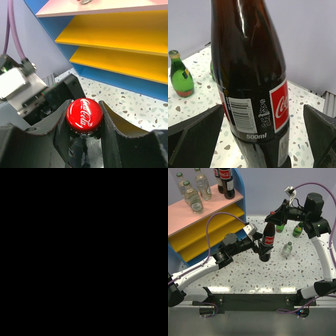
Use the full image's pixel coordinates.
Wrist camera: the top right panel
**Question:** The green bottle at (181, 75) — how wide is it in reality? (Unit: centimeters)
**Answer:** 6.0 cm

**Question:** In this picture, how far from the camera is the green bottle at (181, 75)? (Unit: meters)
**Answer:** 0.453 m

